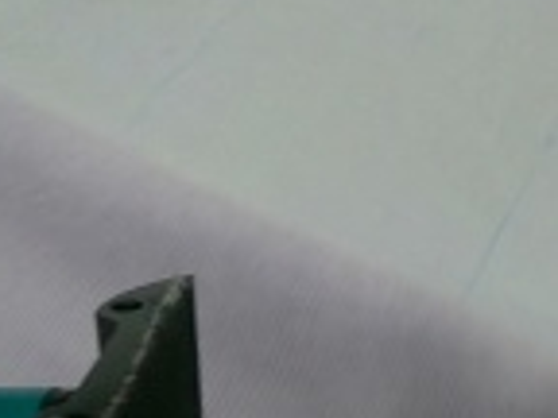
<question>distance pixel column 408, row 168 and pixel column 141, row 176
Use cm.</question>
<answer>I get 4.9 cm.</answer>
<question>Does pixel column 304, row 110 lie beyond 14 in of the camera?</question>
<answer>no</answer>
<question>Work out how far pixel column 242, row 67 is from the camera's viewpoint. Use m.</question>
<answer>Pixel column 242, row 67 sits about 0.175 m away.</answer>
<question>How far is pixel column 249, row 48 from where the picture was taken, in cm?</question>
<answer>17.8 cm from the camera.</answer>
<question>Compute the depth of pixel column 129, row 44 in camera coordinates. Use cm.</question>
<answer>It's 18.0 cm away.</answer>
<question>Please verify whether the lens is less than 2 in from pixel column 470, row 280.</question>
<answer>no</answer>
